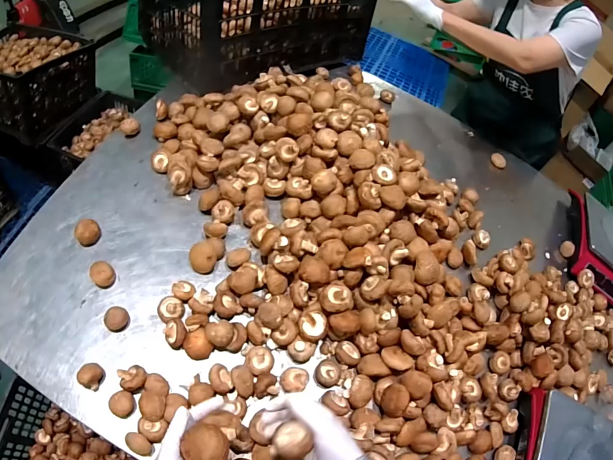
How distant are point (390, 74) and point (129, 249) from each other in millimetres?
2355

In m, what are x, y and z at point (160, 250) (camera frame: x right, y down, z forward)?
(-0.258, 0.033, 0.658)

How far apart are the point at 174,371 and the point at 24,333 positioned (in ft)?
0.913

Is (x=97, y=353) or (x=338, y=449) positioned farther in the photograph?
(x=97, y=353)

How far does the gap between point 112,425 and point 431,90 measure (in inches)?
109.76

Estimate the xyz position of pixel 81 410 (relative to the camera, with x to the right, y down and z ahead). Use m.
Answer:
(-0.341, 0.261, 0.470)

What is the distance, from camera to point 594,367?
0.743 meters

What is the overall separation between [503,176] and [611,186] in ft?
3.587

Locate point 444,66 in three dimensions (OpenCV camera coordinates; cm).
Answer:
(115.0, -139.5, 294.4)

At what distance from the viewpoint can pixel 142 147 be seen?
2.498 feet

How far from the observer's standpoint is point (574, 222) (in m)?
0.944

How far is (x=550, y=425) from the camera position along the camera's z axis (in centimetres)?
50.5

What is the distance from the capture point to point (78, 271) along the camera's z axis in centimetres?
59.6

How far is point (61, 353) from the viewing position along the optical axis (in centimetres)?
51.7

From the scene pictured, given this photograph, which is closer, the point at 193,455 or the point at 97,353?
the point at 193,455

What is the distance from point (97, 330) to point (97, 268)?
103mm

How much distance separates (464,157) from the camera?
3.318 ft

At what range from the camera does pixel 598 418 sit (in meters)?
0.513

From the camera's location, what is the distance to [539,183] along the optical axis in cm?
105.7

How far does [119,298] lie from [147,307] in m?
0.052
